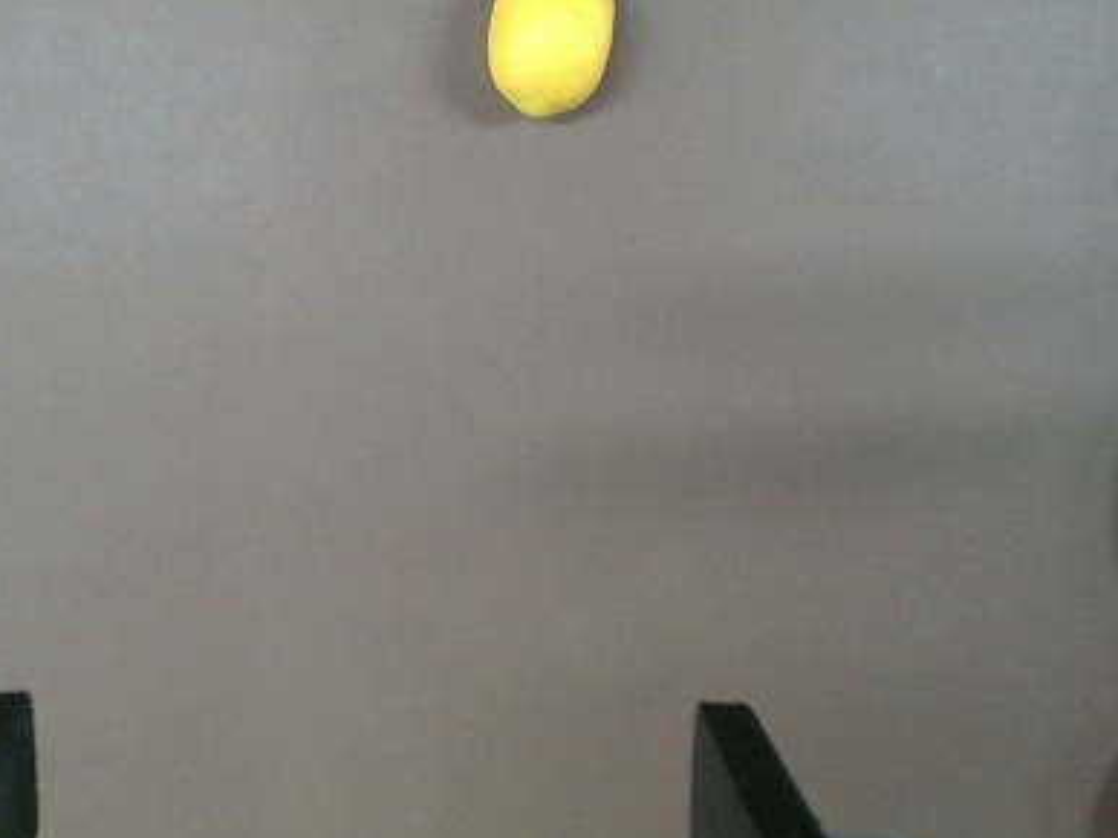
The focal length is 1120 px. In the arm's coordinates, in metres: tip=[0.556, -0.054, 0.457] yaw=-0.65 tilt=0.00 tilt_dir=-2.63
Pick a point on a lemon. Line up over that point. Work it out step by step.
Lemon: at (553, 10)
Going straight down, the gripper lands at: (420, 369)
Error right in the picture: about 0.068 m
Error up in the picture: about 0.183 m
Picture right, in the arm's axes = (cos(yaw), sin(yaw)) = (cos(-0.65), sin(-0.65)) = (0.796, -0.605)
Picture up, in the arm's axes = (-sin(yaw), cos(yaw)) = (0.605, 0.796)
Move = error right * picture right + error up * picture up = 0.068 * (0.796, -0.605) + 0.183 * (0.605, 0.796) = (0.165, 0.105) m
New position = tip + move = (0.556, -0.054) + (0.165, 0.105) = (0.721, 0.051) m
Distance to move = sqrt(0.165^2 + 0.105^2) = 0.196 m
Lined up already (within 0.02 m)? 0.196 >= 0.02, so no
